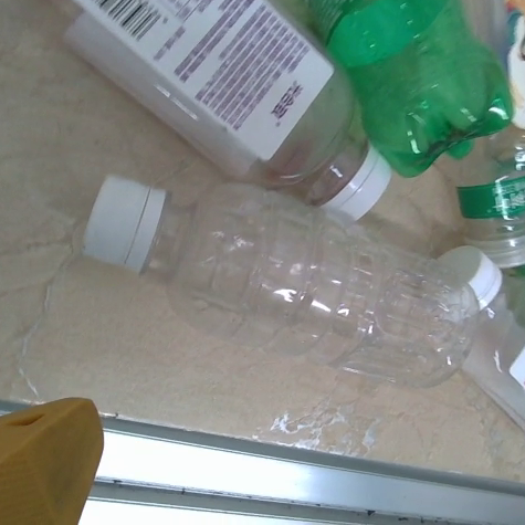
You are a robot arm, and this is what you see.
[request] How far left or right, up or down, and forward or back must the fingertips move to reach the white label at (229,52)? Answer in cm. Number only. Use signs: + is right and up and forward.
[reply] (-3.1, +7.0, +11.1)
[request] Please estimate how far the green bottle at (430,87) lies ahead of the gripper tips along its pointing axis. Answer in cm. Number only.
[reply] 11.4
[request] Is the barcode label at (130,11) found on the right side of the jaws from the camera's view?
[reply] no
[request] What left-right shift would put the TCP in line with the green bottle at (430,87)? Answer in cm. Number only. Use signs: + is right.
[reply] +4.7
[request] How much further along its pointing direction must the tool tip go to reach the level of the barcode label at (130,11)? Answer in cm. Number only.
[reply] 9.9
